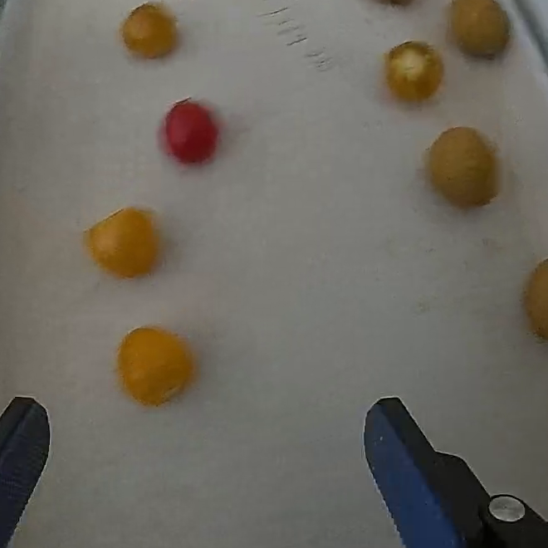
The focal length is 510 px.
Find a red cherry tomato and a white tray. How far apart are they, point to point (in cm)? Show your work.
Red cherry tomato: pixel (189, 134), depth ≈ 15.8 cm
White tray: pixel (323, 283), depth ≈ 15.5 cm
Offset across the image ≈ 6.3 cm
Depth offset = 15.8 − 15.5 = 0.3 cm
Straight-line distance = √(offset across the image² + depth offset²) = √(6.3² + 0.3²) = 6.3 cm
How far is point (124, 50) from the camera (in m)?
0.192
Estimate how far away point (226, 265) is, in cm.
16.0
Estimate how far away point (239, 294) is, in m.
0.156
